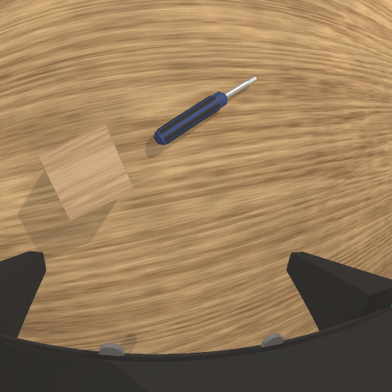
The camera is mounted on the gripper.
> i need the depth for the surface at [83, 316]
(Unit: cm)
It's about 18.3 cm away.
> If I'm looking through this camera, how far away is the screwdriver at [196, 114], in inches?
Close to 6.5 in.
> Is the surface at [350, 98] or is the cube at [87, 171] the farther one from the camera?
That's the surface at [350, 98].
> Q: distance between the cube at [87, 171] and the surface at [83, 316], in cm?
Looks like 14.3 cm.
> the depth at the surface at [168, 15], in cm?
15.2 cm, roughly.
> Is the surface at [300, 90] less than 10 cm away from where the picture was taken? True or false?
false
